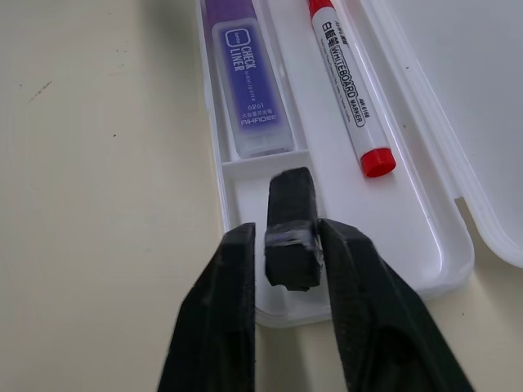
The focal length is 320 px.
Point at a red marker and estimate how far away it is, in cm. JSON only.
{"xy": [371, 144], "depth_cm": 13.6}
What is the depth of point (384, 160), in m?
0.133
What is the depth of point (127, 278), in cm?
13.0
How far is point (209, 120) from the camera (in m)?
0.155
